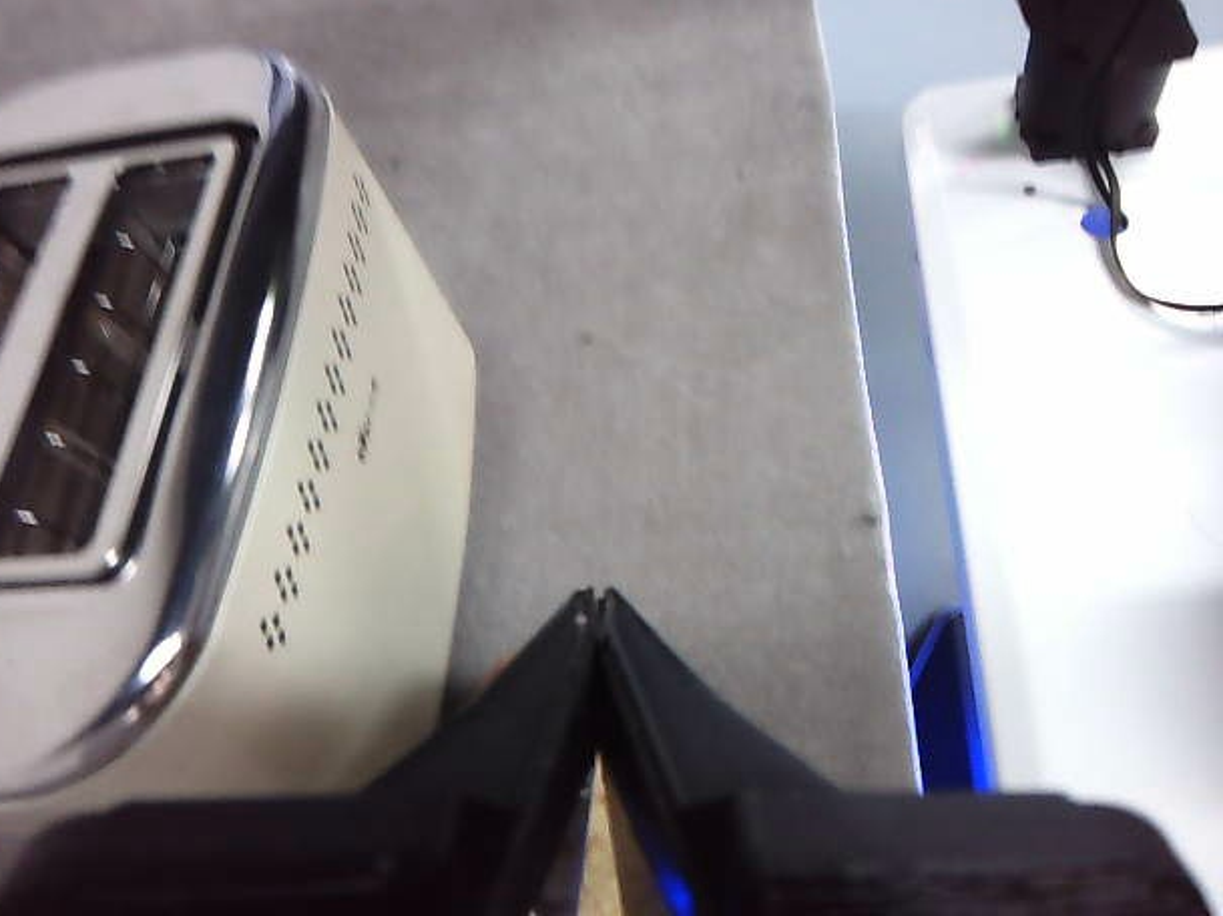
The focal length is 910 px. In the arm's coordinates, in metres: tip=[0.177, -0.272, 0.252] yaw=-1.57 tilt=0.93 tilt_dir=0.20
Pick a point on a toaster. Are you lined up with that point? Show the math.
Toaster: pixel (207, 354)
Where the gripper would land, going straight down: (776, 862)
Error right in the picture ~ -0.124 m
Error up in the picture ~ 0.111 m
Picture right, in the arm's axes = (cos(yaw), sin(yaw)) = (cos(-1.57), sin(-1.57)) = (0.001, -1.000)
Picture up, in the arm's axes = (-sin(yaw), cos(yaw)) = (1.000, 0.001)
Move = error right * picture right + error up * picture up = -0.124 * (0.001, -1.000) + 0.111 * (1.000, 0.001) = (0.111, 0.124) m
New position = tip + move = (0.177, -0.272) + (0.111, 0.124) = (0.288, -0.148) m
Distance to move = sqrt(0.111**2 + 0.124**2) = 0.166 m
Lined up (within 0.02 m)? 0.166 >= 0.02, so no
